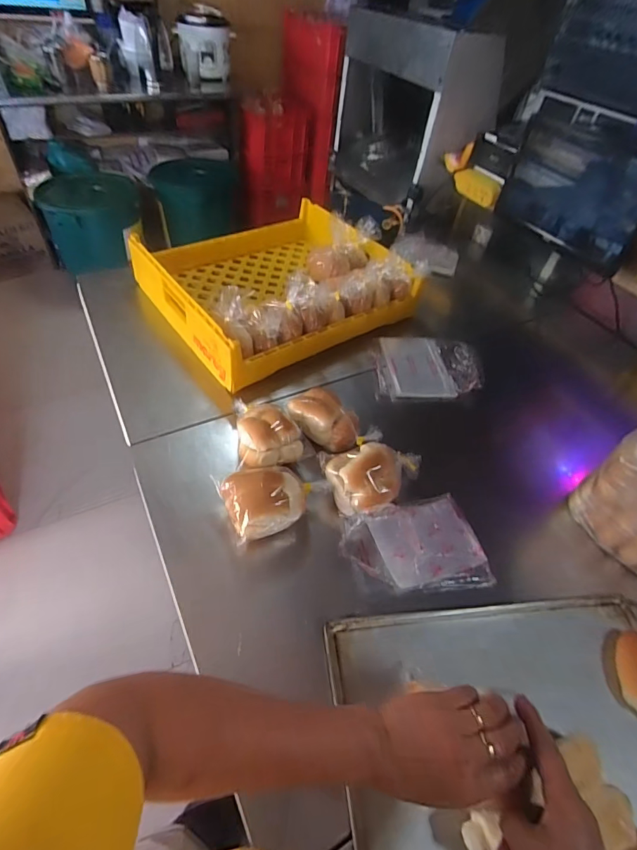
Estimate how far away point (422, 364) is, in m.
0.93
